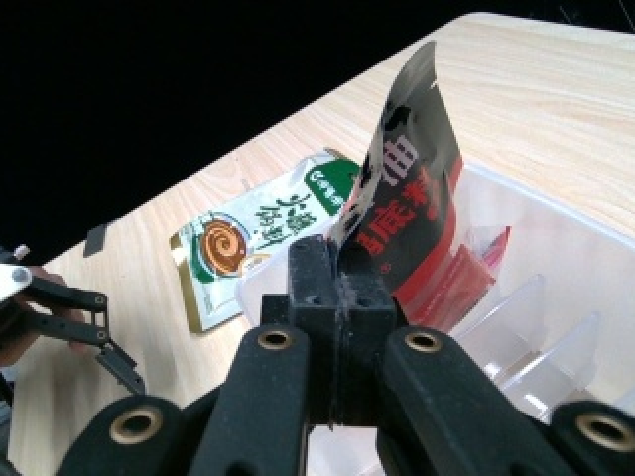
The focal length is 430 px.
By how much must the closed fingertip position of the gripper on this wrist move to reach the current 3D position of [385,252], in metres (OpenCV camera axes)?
(0.018, -0.003, 0.001)

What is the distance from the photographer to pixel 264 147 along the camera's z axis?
46.4cm

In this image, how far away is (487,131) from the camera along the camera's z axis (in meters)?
0.367

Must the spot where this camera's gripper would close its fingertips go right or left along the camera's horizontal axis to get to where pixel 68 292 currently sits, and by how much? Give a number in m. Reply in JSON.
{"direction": "left", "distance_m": 0.150}

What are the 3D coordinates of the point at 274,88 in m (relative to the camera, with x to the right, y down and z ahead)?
(-0.102, -0.353, 1.010)

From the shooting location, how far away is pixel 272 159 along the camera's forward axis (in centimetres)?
44.1

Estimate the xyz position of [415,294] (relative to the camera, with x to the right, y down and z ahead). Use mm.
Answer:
(29, 17, 134)

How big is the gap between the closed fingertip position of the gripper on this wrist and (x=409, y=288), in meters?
0.034

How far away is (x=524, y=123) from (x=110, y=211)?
0.921 meters

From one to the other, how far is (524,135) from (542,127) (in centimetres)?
1.5

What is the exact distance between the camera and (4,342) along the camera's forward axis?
0.231m

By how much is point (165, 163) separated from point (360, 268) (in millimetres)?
995

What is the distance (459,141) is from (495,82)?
9.2 cm

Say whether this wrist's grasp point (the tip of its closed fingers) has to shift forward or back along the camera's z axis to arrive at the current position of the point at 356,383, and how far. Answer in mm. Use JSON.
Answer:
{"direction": "back", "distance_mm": 32}

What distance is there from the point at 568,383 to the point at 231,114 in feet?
3.045

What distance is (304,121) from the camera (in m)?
0.475

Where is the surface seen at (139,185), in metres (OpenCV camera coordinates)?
(-0.425, -0.126, 1.000)

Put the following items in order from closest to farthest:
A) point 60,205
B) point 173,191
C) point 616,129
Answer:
point 616,129
point 173,191
point 60,205

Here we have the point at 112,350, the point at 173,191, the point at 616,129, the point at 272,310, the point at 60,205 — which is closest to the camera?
the point at 272,310

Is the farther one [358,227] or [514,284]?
[514,284]

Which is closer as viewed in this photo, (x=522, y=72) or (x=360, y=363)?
(x=360, y=363)

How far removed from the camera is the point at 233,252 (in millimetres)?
338

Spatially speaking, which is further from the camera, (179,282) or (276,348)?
(179,282)

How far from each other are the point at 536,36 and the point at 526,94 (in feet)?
0.346

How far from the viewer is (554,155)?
32.4 centimetres

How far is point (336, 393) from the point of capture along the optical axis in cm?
8.2

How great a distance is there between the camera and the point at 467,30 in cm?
50.5
